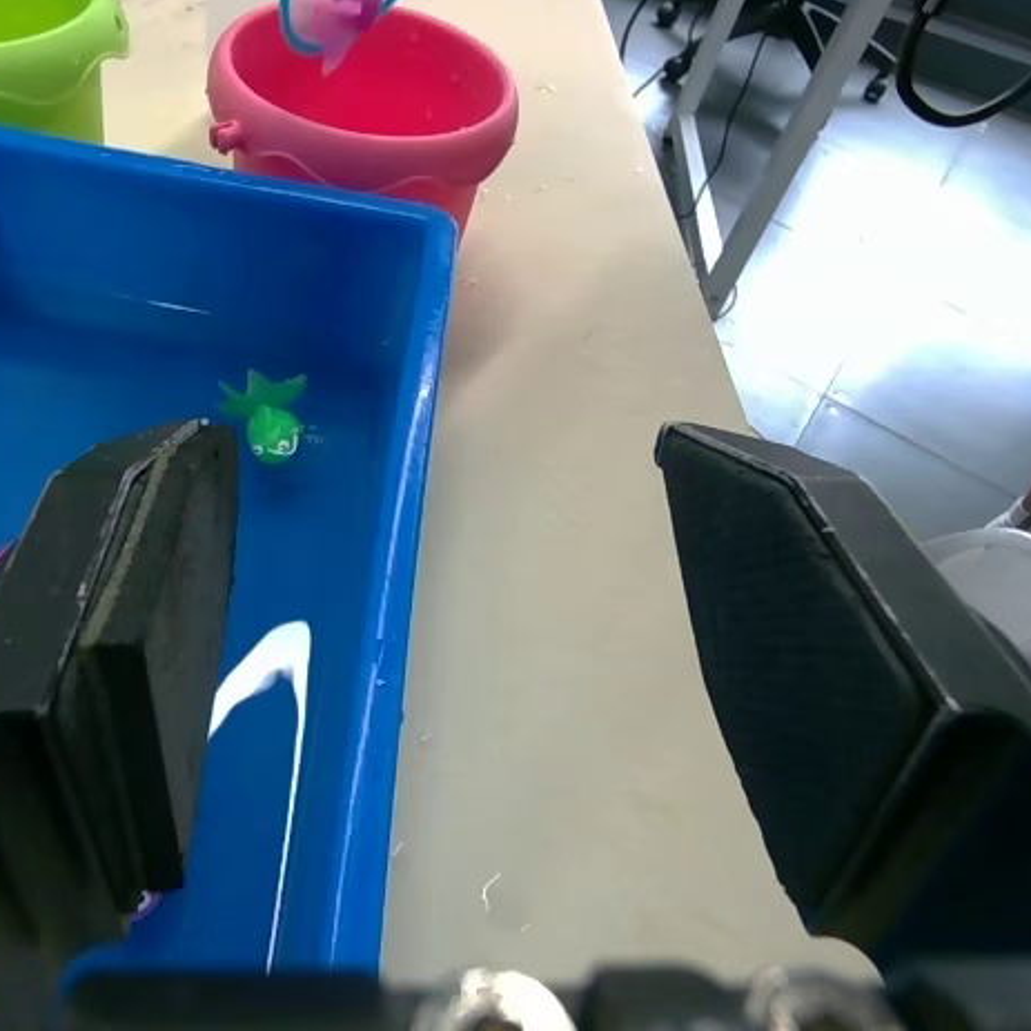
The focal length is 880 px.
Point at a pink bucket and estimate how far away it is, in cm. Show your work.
Pixel: (453, 134)
Edge pixels: (212, 60), (512, 139)
Span in pixels = √((512 - 212)² + (139 - 60)²) = 310 px
Physical span ≈ 11.3 cm
Distance = focal length · physical span / span in pixels = 880 · 11.3 / 310 = 32.1 cm
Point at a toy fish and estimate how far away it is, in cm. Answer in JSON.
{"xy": [275, 430], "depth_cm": 28.4}
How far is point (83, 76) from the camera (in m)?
0.305
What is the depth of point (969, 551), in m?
0.433
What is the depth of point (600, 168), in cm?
50.3
